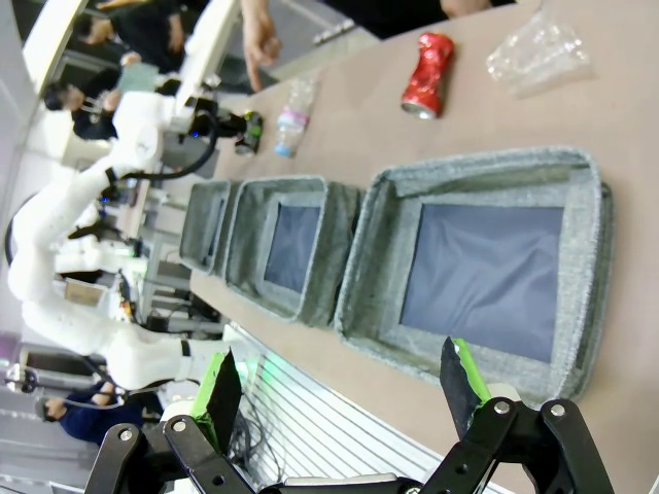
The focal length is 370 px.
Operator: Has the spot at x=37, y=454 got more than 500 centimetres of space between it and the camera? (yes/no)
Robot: no
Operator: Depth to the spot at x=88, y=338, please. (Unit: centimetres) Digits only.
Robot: 78.3
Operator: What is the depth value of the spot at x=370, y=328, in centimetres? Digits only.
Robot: 48.6
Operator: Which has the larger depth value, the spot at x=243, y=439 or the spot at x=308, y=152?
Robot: spot at x=243, y=439
